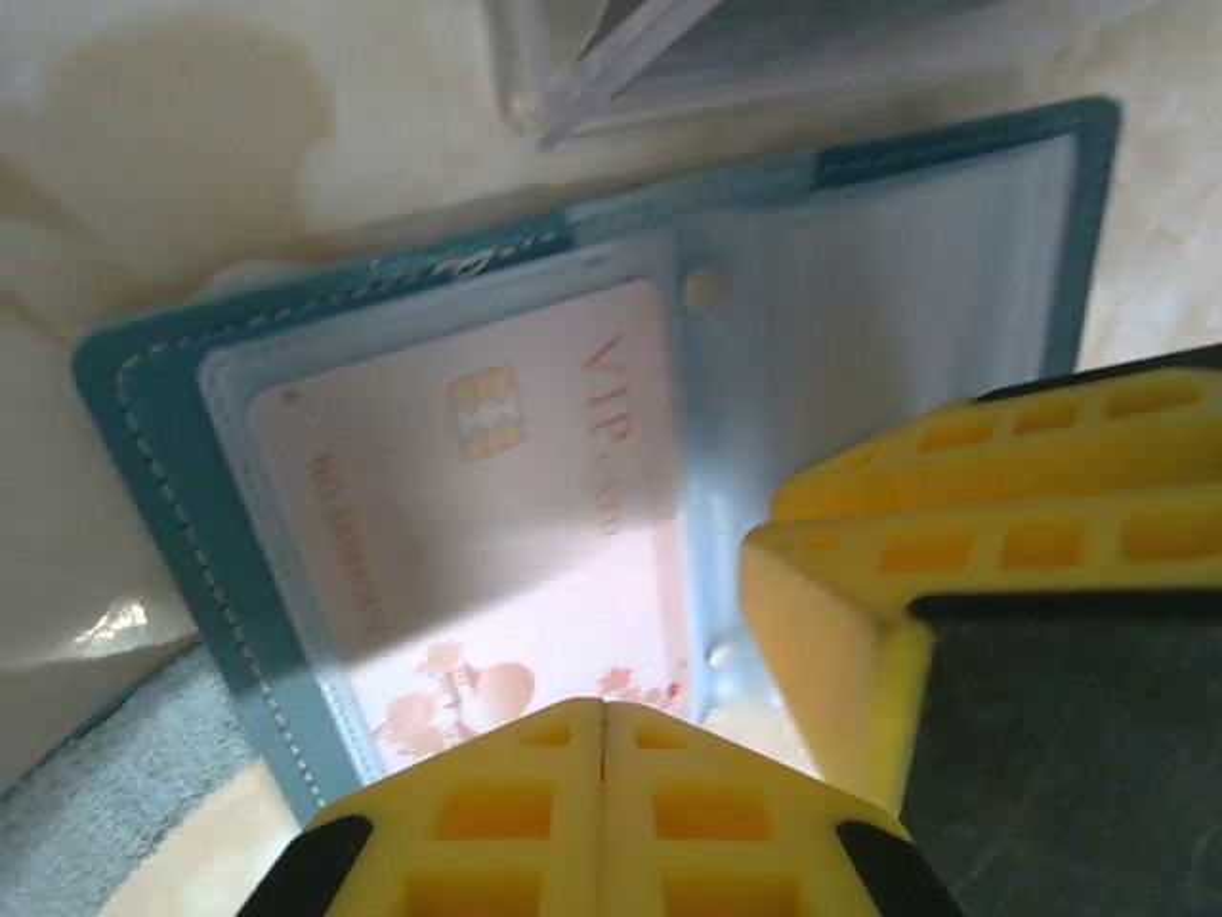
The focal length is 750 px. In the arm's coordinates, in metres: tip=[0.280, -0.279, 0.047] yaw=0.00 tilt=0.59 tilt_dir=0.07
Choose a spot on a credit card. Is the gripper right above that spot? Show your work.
Credit card: pixel (499, 518)
Spot straight below the gripper: (518, 642)
Error right in the image ~ -0.002 m
Error up in the image ~ 0.021 m
Image right, in the arm's axes = (cos(yaw), sin(yaw)) = (cos(0.00), sin(0.00)) = (1.000, 0.000)
Image up, in the arm's axes = (-sin(yaw), cos(yaw)) = (0.000, 1.000)
Move = error right * image right + error up * image up = -0.002 * (1.000, 0.000) + 0.021 * (0.000, 1.000) = (-0.002, 0.021) m
Goal = tip + move = (0.280, -0.279) + (-0.002, 0.021) = (0.278, -0.258) m
Distance to move = sqrt((-0.002)**2 + 0.021**2) = 0.021 m
Lined up (within 0.02 m)? 0.021 >= 0.02, so no
